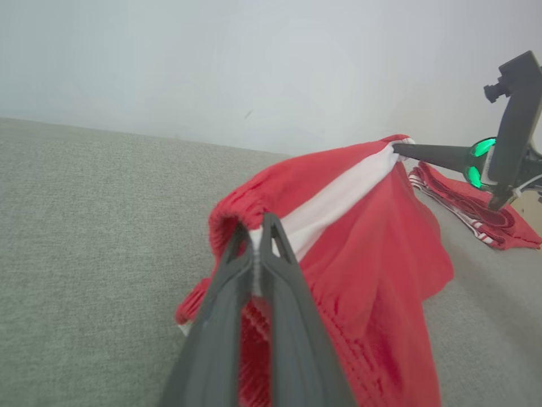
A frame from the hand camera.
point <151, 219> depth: 19.9 cm
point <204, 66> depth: 44.3 cm
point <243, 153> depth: 35.2 cm
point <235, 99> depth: 49.4 cm
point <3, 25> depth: 31.4 cm
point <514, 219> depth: 39.3 cm
